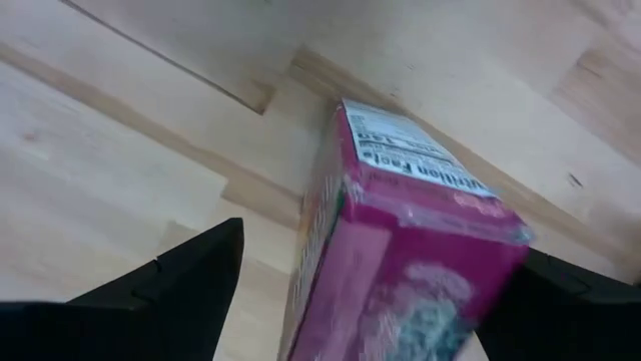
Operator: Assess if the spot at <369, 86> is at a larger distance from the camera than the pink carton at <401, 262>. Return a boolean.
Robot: true
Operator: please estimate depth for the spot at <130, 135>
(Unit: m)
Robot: about 0.183 meters
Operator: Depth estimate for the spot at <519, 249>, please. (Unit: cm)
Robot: about 6.8 centimeters
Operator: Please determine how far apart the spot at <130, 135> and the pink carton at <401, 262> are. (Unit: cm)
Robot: about 17.4 centimeters
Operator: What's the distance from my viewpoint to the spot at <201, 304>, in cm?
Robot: about 7.6 centimeters
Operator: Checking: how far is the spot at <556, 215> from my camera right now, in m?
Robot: about 0.204 meters
